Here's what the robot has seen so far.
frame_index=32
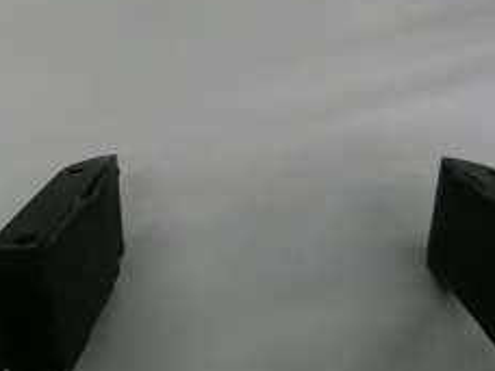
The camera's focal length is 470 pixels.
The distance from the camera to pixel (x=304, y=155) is 0.12 meters.
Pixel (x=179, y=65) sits 0.13 meters from the camera.
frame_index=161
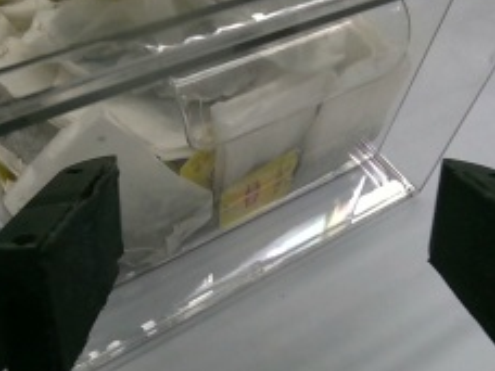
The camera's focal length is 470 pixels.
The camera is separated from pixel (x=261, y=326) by 0.17 meters.
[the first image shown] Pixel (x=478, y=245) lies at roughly 0.08 meters from the camera.
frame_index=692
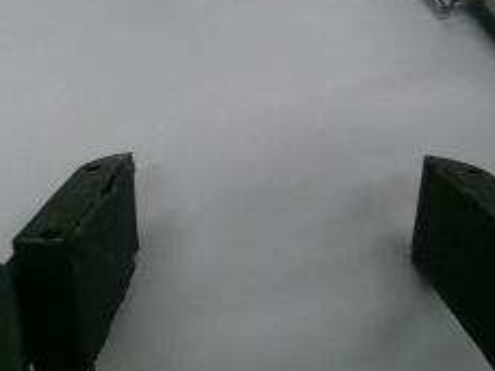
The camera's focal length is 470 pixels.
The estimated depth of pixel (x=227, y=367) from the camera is 0.10 meters.
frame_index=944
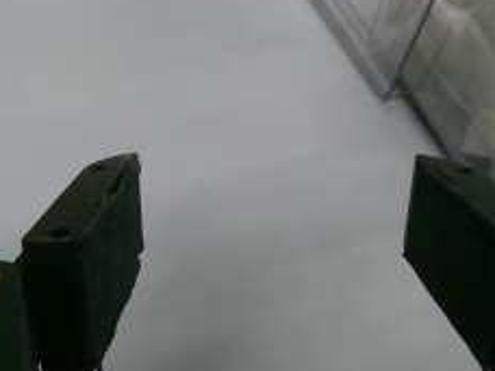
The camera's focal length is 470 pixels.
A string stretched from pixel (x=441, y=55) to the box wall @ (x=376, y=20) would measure 0.04 meters.
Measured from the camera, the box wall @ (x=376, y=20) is 0.20 meters away.
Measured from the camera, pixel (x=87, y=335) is 0.07 meters away.
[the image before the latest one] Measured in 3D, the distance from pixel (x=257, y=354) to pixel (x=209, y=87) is 0.07 meters.
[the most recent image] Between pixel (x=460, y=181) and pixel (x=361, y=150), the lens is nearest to pixel (x=460, y=181).
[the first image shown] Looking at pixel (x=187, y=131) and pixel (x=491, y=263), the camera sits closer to pixel (x=491, y=263).
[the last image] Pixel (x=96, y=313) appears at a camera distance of 0.07 meters.
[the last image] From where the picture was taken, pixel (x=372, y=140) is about 0.18 meters away.
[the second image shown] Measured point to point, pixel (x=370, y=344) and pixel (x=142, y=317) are 0.08 meters apart.
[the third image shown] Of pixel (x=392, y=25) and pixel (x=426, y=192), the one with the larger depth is pixel (x=392, y=25).
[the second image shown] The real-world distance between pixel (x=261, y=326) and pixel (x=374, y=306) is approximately 0.04 meters.
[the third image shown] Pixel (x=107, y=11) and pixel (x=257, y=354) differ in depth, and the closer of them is pixel (x=257, y=354).
